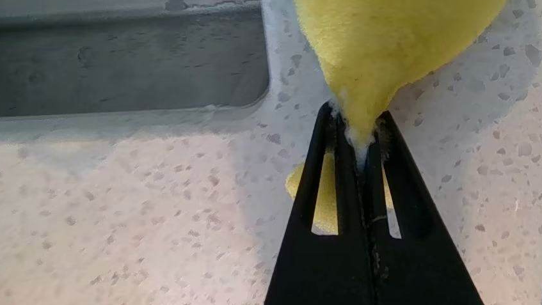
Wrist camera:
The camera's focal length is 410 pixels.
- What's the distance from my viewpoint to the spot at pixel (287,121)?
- 142 mm
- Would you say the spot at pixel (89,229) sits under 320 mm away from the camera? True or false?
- True
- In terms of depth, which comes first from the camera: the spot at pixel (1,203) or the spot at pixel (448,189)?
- The spot at pixel (448,189)
